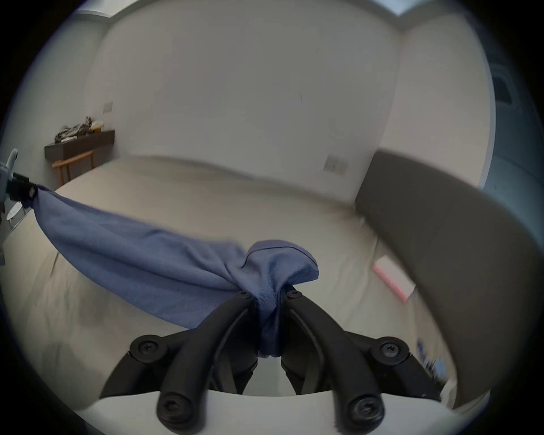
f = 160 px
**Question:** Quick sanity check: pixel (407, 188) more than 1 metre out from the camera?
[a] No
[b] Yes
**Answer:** [a] No

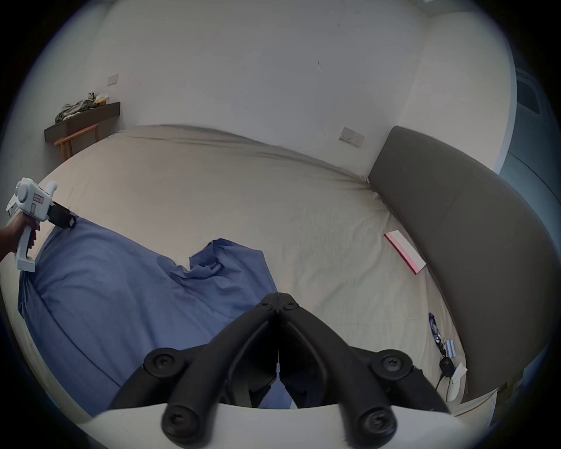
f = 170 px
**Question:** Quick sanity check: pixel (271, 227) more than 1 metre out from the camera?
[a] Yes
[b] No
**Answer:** [b] No

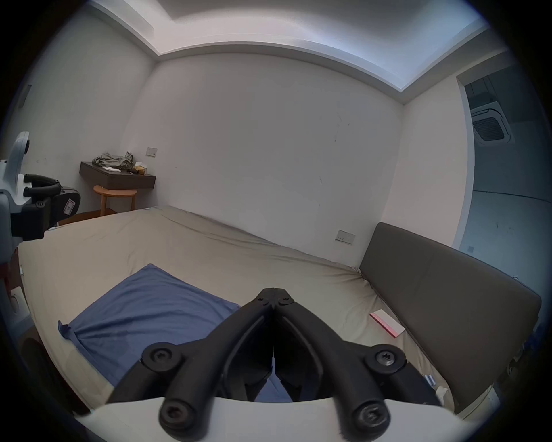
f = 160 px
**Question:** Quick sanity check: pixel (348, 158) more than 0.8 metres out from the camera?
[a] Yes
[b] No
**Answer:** [a] Yes

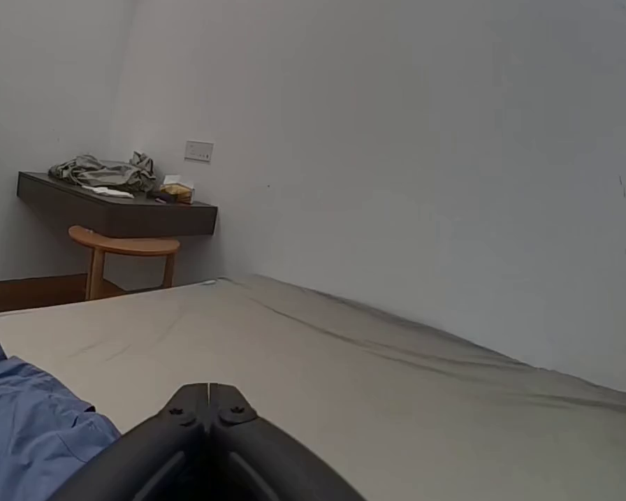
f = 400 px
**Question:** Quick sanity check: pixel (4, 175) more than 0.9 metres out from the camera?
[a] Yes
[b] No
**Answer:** [a] Yes

